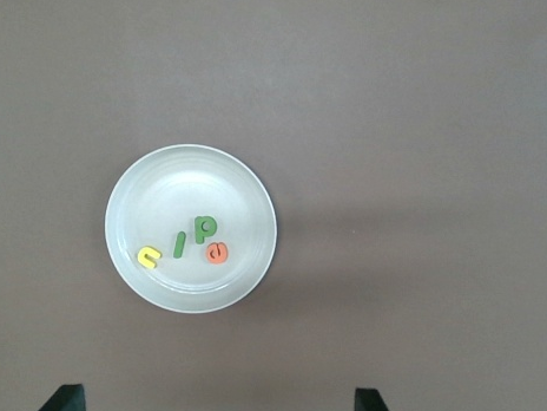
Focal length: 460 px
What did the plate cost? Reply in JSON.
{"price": null, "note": "can't tell from the photo"}
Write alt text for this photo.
Colourful letter shapes on a pale round plate, seen from above.
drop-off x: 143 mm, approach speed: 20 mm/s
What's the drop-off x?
The drop-off x is 143 mm.
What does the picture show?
A round, pale plate holding a few small colourful letter-shaped pieces sits on a plain brownish-grey surface, with dark gripper tips at the bottom edge.
Work out how far the point at (224, 292) is from the camera's viewpoint. Use cm.
It's roughly 54.1 cm from the lens.
